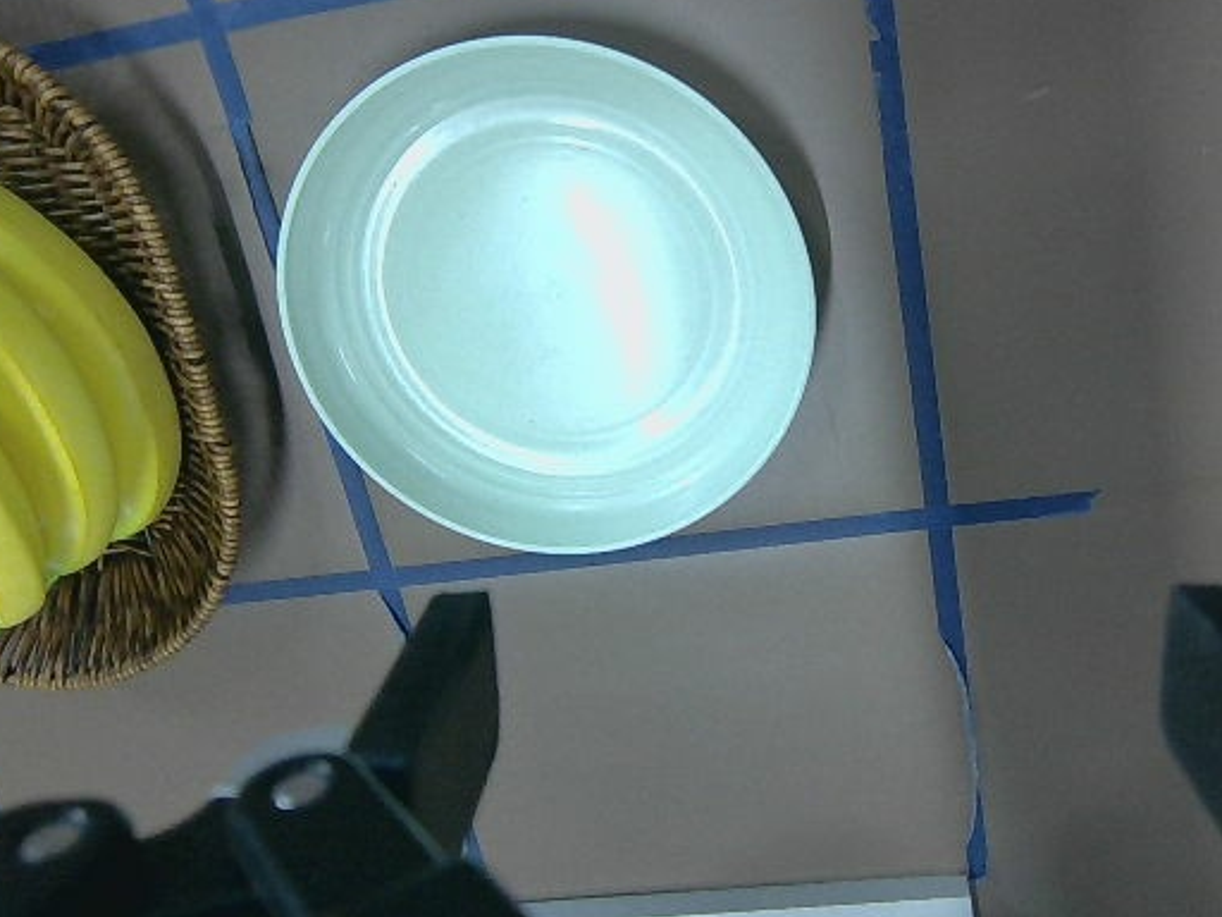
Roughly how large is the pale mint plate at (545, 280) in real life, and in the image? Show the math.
Physical size ≈ 19.6 cm
Opposite edges: (352, 100), (739, 487)
Size in the image = √((739 - 352)² + (487 - 100)²) = 547 px
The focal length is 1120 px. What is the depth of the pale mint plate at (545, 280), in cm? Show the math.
Depth = focal length · physical size / size in the image = 1120 · 19.6 / 547 = 40.1 cm
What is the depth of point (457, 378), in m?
0.43
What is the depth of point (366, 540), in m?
0.47
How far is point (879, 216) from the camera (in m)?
0.41
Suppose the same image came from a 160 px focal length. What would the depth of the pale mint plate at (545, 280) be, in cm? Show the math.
Depth = focal length · physical size / size in the image = 160 · 19.6 / 547 = 5.7 cm
